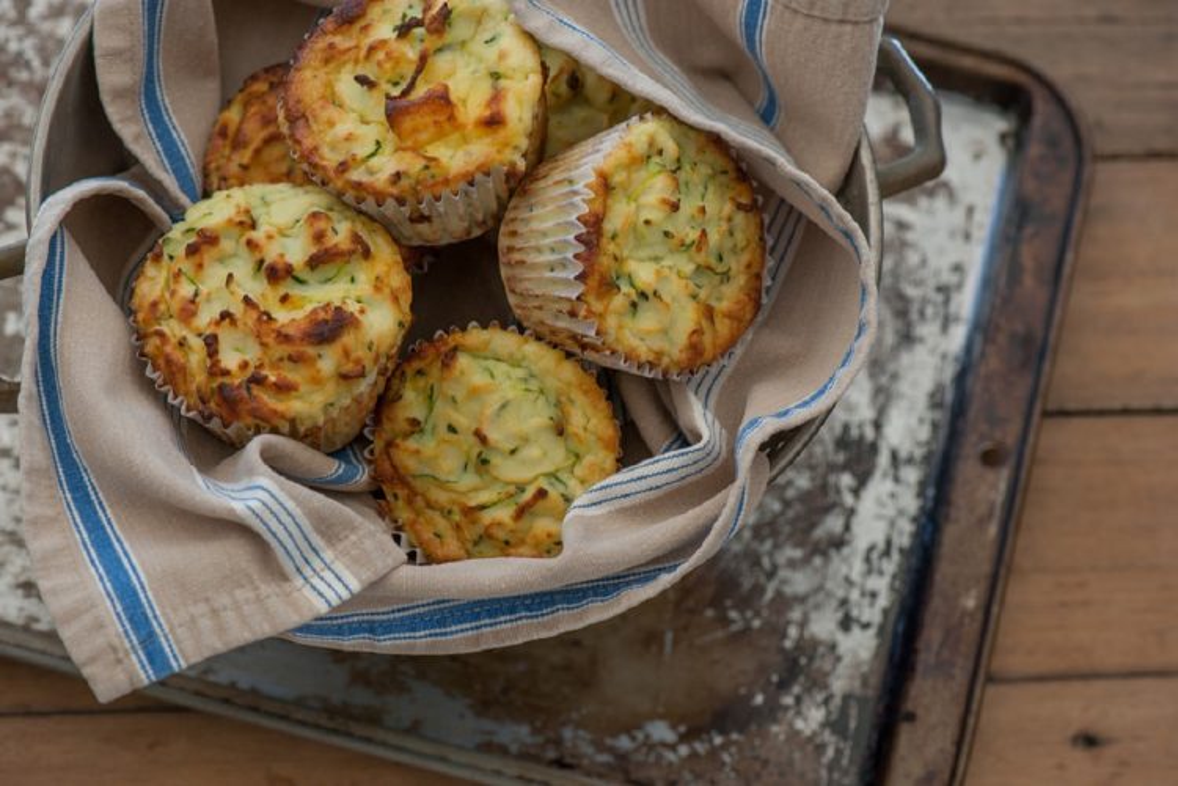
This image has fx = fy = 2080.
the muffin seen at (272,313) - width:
7.2 cm.
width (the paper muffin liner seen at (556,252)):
7.2 cm.
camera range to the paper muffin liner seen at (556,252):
55.7 cm.
